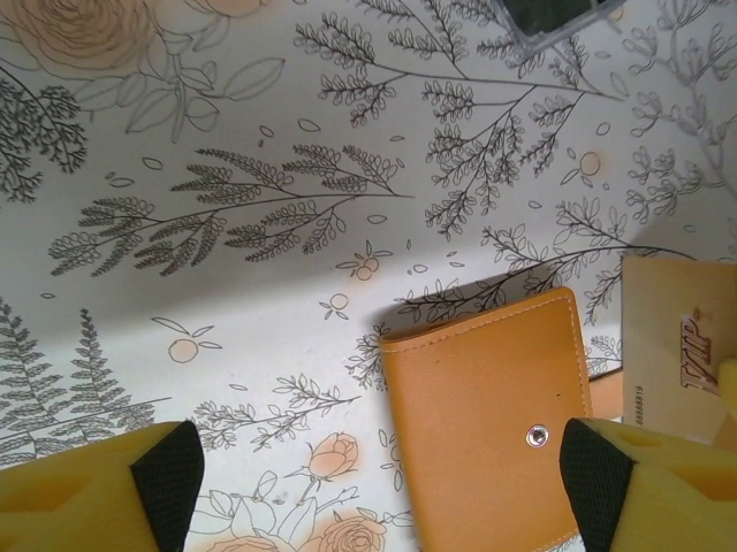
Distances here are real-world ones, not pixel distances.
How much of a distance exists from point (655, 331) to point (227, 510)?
17.4cm

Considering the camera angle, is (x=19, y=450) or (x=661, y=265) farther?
(x=661, y=265)

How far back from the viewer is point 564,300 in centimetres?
16.4

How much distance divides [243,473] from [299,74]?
0.134 metres

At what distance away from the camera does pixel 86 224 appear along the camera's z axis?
0.424 ft

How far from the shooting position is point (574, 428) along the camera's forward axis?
0.087 meters

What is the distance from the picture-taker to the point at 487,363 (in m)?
0.157

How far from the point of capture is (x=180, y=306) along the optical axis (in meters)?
0.140

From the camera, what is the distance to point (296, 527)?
0.536 feet

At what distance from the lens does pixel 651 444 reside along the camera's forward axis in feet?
0.246

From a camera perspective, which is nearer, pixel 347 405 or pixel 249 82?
pixel 249 82

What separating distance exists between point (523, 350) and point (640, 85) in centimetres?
11.1

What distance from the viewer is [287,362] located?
152mm

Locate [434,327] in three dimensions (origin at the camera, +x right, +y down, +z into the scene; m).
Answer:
(0.022, 0.018, 0.161)

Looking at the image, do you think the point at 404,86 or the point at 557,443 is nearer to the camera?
the point at 404,86

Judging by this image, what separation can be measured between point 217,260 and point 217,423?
5.5 cm

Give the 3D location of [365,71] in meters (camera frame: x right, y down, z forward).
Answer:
(-0.002, -0.066, 0.143)

